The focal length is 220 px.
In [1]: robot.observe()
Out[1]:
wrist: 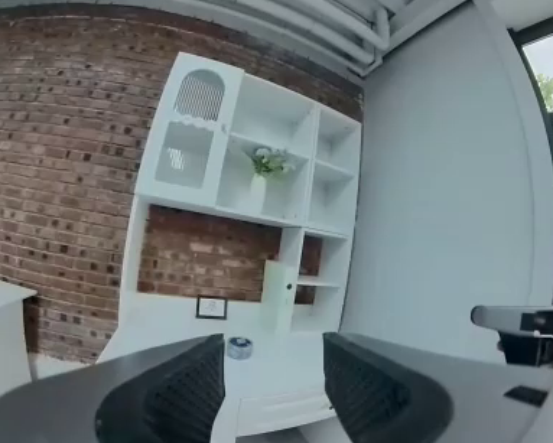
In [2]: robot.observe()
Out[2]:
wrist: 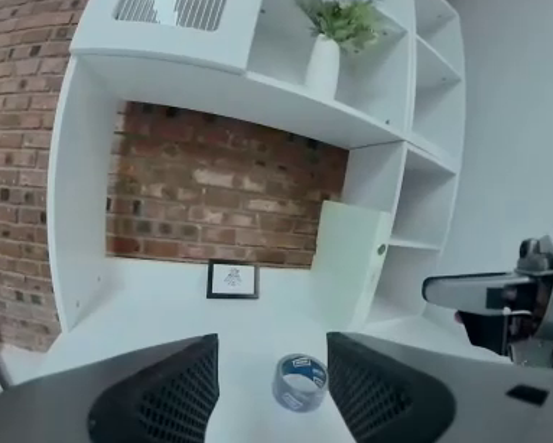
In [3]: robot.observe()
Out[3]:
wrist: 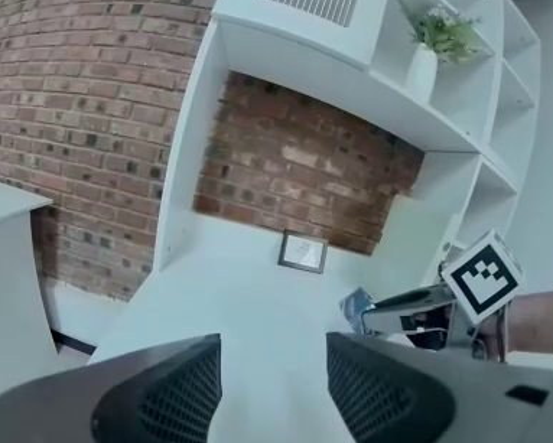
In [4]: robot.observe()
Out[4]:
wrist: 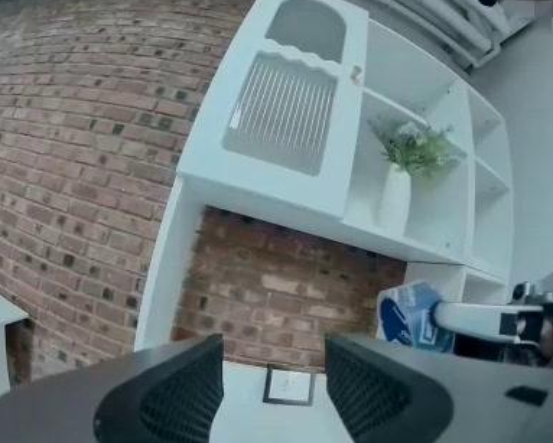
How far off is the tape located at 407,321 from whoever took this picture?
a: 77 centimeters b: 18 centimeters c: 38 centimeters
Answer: b: 18 centimeters
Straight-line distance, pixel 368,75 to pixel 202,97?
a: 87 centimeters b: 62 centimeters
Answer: b: 62 centimeters
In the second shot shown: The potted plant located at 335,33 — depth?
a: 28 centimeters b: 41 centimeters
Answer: b: 41 centimeters
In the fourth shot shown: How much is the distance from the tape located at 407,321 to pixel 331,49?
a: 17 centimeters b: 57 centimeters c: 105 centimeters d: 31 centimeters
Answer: b: 57 centimeters
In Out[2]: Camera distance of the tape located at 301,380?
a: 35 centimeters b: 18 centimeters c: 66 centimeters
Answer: a: 35 centimeters
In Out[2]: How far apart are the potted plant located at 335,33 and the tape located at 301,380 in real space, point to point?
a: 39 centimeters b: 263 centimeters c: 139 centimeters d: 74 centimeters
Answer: d: 74 centimeters
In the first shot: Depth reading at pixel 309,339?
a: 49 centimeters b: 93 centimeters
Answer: b: 93 centimeters
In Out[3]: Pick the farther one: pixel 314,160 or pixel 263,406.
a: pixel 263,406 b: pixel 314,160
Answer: b: pixel 314,160
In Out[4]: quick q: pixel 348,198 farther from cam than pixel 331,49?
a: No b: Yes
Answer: b: Yes
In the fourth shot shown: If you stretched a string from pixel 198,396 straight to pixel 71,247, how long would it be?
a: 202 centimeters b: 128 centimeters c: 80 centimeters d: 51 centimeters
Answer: c: 80 centimeters
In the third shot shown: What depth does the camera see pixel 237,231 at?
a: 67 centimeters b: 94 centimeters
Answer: a: 67 centimeters
